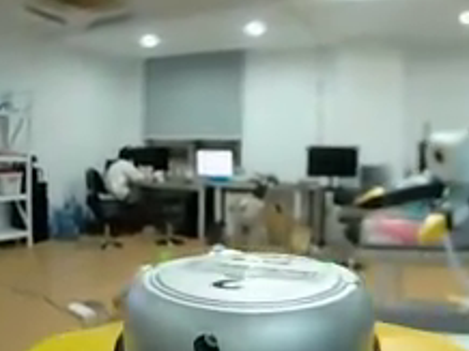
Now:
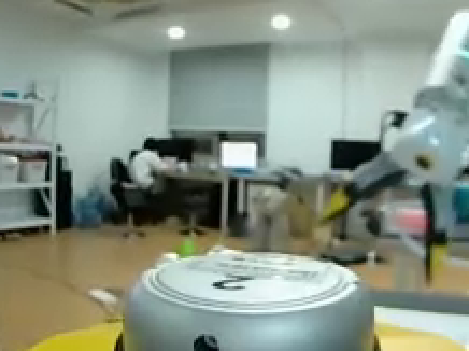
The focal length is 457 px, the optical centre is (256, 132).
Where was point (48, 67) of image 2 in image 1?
[22, 78]
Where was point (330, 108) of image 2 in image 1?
[305, 115]
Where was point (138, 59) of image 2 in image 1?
[112, 68]
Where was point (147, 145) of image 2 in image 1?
[122, 154]
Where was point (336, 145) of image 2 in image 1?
[312, 152]
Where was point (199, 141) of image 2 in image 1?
[174, 149]
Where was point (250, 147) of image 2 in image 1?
[226, 155]
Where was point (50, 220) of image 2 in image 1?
[27, 233]
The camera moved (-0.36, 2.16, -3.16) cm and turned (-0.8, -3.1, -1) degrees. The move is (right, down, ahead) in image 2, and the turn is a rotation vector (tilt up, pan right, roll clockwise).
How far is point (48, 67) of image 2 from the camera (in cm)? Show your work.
Match in image 1: (22, 78)
Lens distortion: too large to triangulate
Depth by eye ≈ 494.5 cm
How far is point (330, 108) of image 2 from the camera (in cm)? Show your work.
Match in image 1: (305, 115)
Lens distortion: small
Without the rotation = (305, 115) rotated by (0.8, 3.1, 1) degrees = (331, 110)
Shift in y = 110 − 108 = 2 px, too small to triangulate
Depth by eye ≈ 518.7 cm
